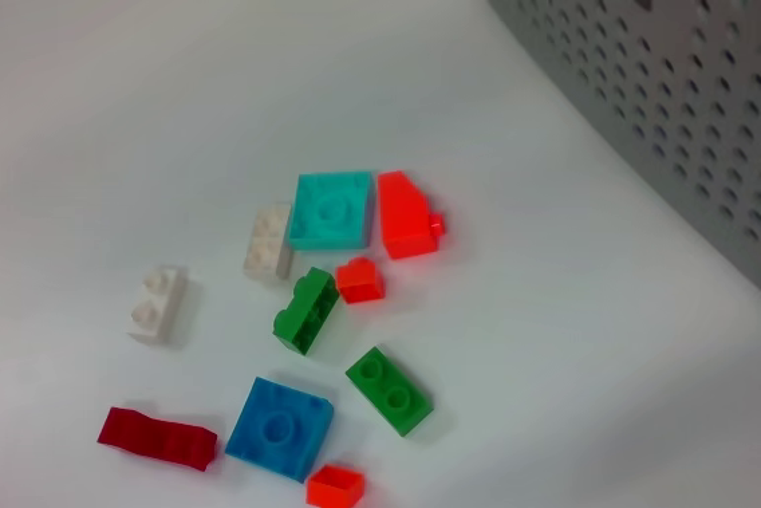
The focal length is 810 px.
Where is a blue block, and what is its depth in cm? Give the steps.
Location: (280, 428)
Opposite edges: (241, 413), (324, 445)
Size in the image = sqrt((324 - 241)**2 + (445 - 413)**2) = 89 px
Actual size ~ 3.4 cm
Distance = focal length * actual size / size in the image = 810 * 3.4 / 89 = 30.9 cm
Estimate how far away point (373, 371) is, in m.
0.30
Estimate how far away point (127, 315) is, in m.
0.35
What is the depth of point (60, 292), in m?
0.37
